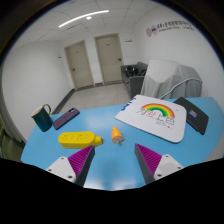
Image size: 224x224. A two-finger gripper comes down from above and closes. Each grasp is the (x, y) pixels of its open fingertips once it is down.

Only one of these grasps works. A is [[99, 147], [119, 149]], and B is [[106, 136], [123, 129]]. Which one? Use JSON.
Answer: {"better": "B", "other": "misses"}

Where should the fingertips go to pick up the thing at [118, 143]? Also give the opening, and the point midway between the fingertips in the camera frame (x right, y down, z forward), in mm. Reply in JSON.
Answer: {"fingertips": [[109, 136], [124, 134]], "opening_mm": 50, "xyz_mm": [15, 81, 289]}

